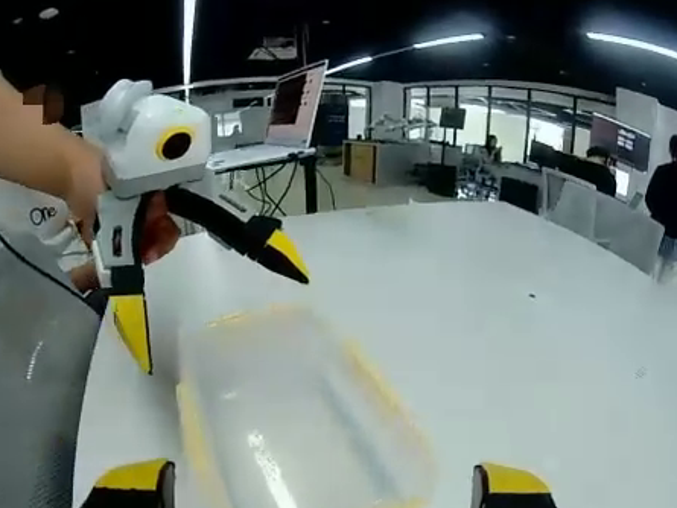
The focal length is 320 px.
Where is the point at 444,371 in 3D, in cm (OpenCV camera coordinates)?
(10.4, 10.9, 27.9)

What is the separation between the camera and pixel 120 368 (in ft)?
0.861

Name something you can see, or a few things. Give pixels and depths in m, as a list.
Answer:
- laptop (292,107): 0.837 m
- container (292,431): 0.215 m

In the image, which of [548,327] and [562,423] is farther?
[548,327]

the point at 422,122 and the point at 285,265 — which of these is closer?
the point at 285,265

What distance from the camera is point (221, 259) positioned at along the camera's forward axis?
0.520m

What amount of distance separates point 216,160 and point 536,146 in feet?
16.284

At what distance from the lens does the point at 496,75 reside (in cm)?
494.2

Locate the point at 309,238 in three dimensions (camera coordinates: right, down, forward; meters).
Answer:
(-0.055, -0.031, 0.611)

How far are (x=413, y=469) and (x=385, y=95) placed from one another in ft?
22.914

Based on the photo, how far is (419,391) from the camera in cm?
25.7

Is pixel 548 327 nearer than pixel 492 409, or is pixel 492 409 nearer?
pixel 492 409

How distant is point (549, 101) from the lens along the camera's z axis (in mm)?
4470

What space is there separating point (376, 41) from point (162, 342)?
19.870ft

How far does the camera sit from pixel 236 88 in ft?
17.788

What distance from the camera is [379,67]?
5.835 m

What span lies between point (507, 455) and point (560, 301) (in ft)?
1.074

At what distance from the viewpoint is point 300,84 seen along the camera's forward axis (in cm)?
80.4
